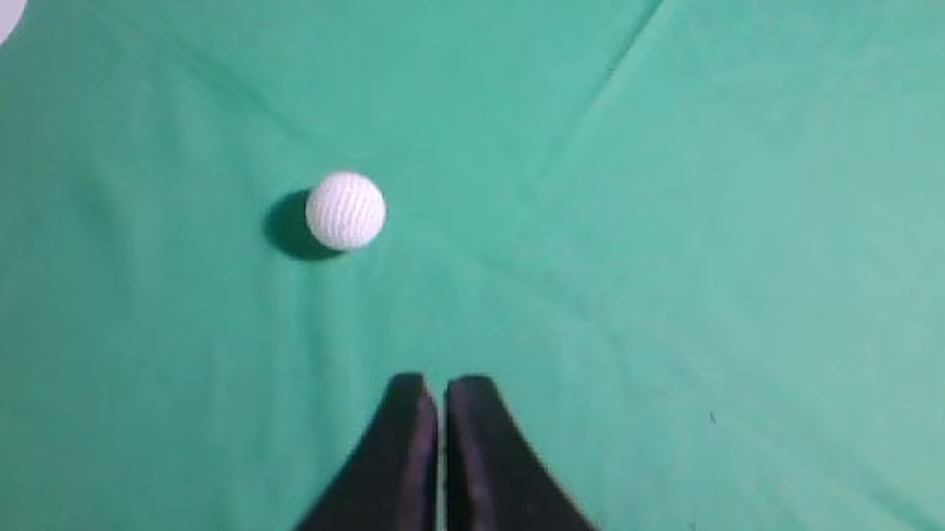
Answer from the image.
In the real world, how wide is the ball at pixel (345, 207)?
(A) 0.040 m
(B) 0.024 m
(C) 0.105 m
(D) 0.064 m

A

